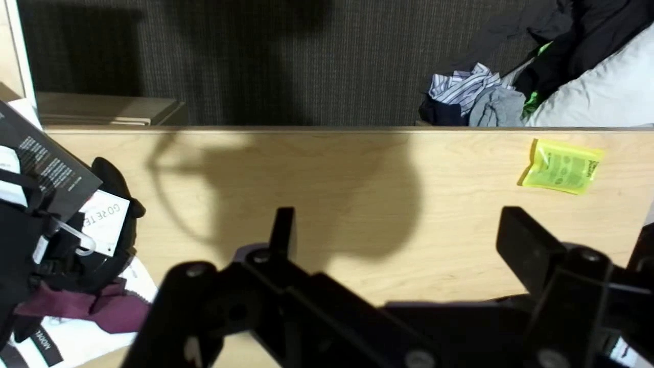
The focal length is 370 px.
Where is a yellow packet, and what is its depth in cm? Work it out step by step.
Location: (562, 166)
Opposite edges: (556, 190), (565, 143)
Size in pixels = √((565 - 556)² + (190 - 143)²) = 48 px
Real size ≈ 6.1 cm
Distance from the camera = focal length · real size / size in pixels = 370 · 6.1 / 48 = 47.0 cm
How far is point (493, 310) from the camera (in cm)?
9.6
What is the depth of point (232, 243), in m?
0.44
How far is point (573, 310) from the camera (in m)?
0.09
